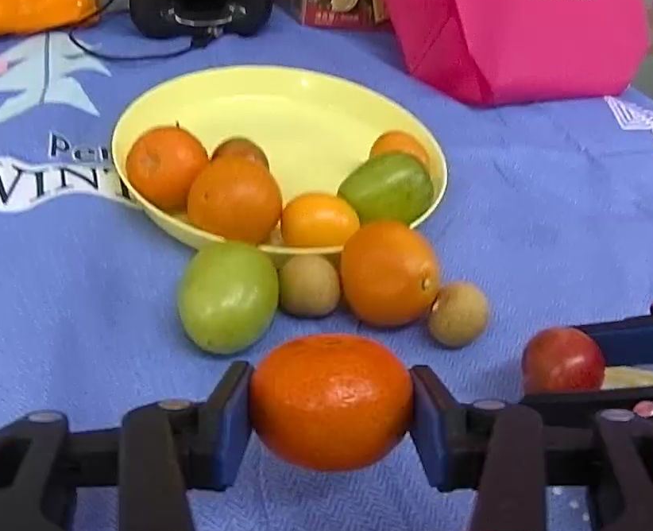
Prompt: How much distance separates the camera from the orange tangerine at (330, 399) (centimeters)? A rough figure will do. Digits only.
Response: 13

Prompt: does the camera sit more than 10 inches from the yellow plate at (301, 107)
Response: yes

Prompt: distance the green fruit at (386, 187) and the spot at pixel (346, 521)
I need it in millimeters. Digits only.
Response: 159

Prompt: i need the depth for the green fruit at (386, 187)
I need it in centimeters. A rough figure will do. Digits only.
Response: 28

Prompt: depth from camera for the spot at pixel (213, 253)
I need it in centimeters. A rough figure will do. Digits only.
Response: 22

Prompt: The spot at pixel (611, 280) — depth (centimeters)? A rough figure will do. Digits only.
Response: 29

